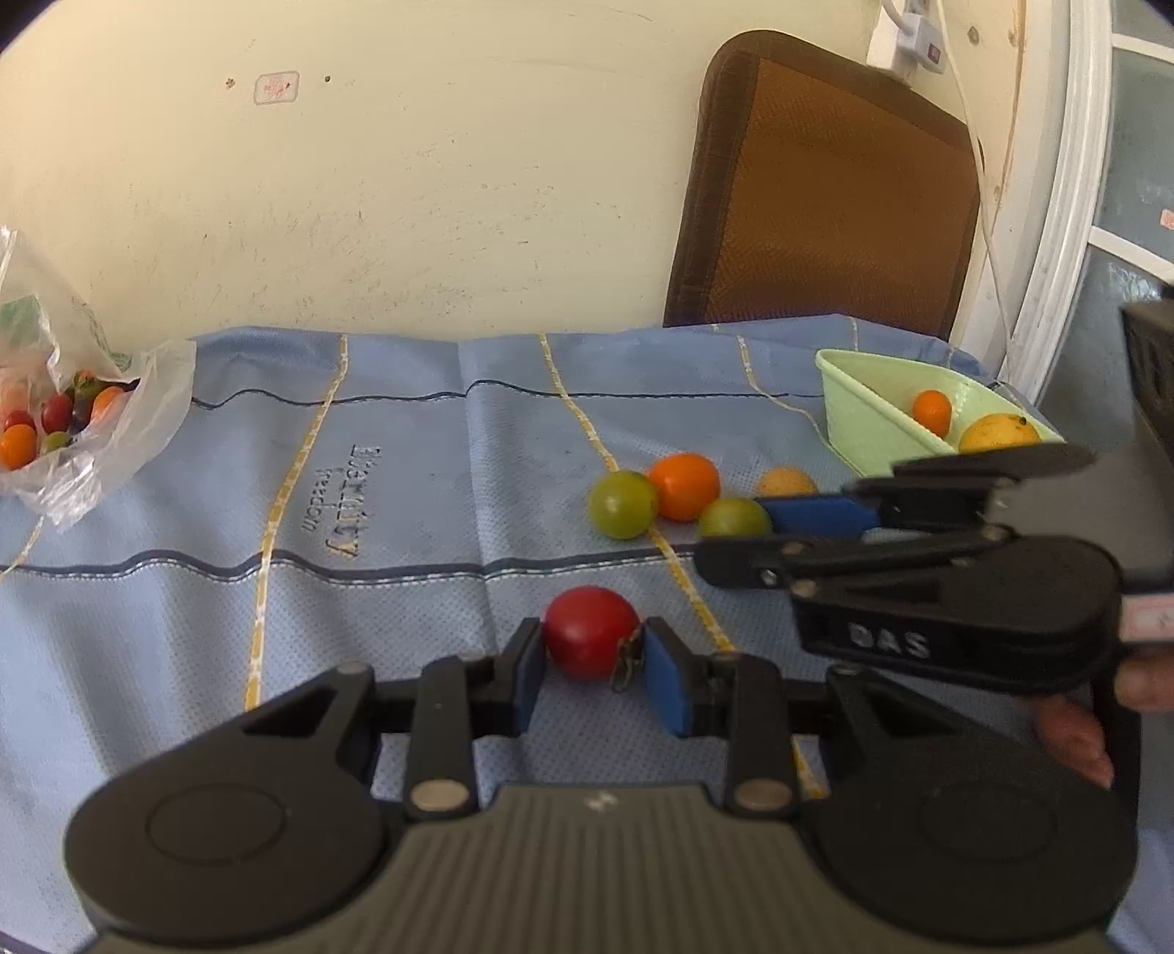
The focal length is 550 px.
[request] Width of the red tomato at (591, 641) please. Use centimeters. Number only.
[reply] 2.4
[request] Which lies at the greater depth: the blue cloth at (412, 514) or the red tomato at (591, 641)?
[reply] blue cloth
